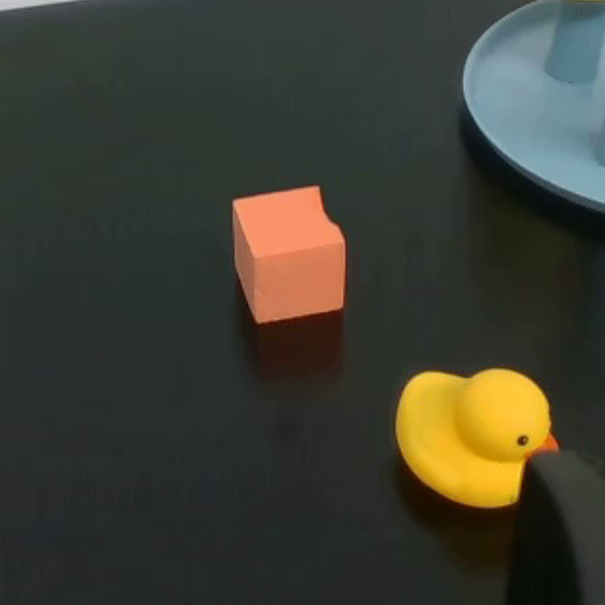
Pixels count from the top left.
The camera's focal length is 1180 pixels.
gripper opening for the yellow duck (inches): 2
